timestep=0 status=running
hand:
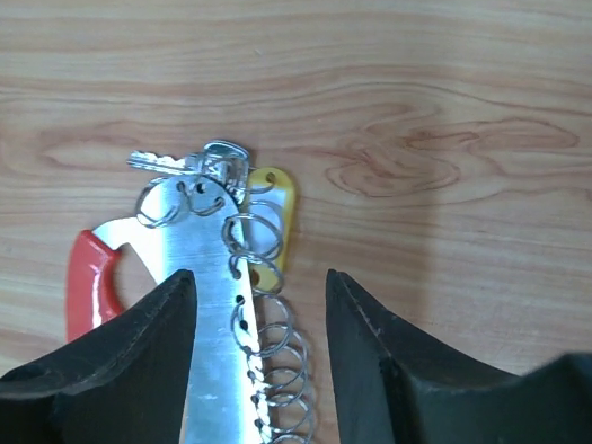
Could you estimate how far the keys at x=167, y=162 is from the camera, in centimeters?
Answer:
19.4 centimeters.
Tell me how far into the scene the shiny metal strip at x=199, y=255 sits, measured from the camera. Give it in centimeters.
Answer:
19.0 centimeters.
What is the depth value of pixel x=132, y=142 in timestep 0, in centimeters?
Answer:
19.8 centimeters.
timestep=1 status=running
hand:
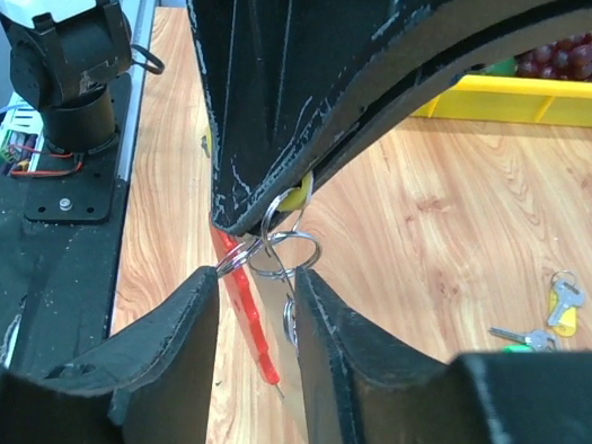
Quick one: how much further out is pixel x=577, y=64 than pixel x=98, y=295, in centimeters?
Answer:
15.6 centimeters.
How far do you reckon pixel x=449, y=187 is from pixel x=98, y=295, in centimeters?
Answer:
34.1 centimeters.
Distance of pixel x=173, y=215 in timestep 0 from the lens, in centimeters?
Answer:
19.1 centimeters.
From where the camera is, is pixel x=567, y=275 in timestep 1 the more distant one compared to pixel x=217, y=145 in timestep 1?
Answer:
Yes.
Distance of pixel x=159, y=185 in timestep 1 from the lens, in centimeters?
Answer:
44.1 centimeters.
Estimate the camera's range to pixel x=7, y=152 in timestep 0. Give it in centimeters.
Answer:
21.1 centimeters.
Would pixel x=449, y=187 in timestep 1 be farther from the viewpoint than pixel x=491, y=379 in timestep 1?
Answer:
Yes.
